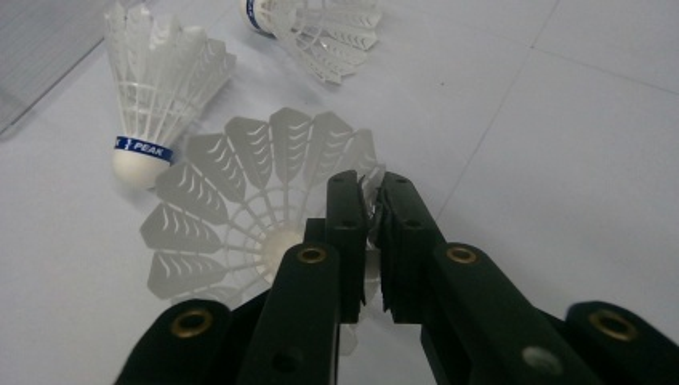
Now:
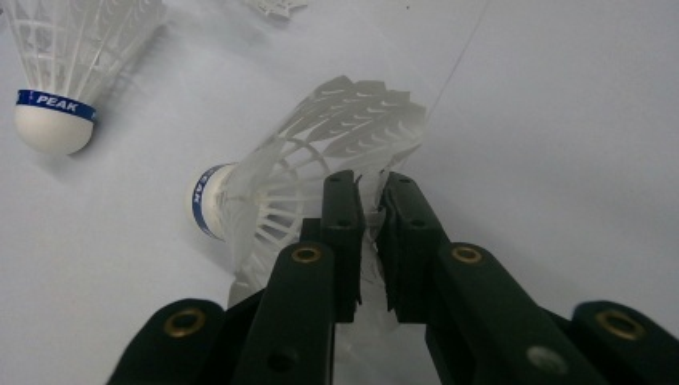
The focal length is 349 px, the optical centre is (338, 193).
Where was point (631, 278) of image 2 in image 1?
hidden
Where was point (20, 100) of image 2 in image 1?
[118, 145]
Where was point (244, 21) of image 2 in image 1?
[300, 82]
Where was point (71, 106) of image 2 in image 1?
[158, 151]
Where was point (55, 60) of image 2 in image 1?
[151, 114]
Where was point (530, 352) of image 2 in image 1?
on the gripper
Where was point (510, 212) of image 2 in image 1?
[521, 271]
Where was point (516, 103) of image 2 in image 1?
[530, 177]
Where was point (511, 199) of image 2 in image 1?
[523, 260]
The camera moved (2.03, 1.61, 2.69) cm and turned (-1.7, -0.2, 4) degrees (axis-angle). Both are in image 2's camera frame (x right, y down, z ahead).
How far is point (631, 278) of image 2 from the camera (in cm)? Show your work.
Match in image 1: hidden, so can't triangulate
Depth by eye ≈ 10.4 cm
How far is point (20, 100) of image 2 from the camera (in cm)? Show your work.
Match in image 1: (118, 145)
Lens distortion: small
Corrected for the turn = (118, 145) rotated by (1.7, 0.2, -4) degrees = (116, 150)
Shift in x = 116 - 20 = 96 px
Pixels from centre = 116 - 338 = -222 px
Depth = (focal length * move right - pixels from centre * move ahead) / shift = (349 * 2.03 - (-222) * 2.69) / 96 = (708.47 - (-597.18)) / 96 = 1305.65 / 96 = 13.6 cm
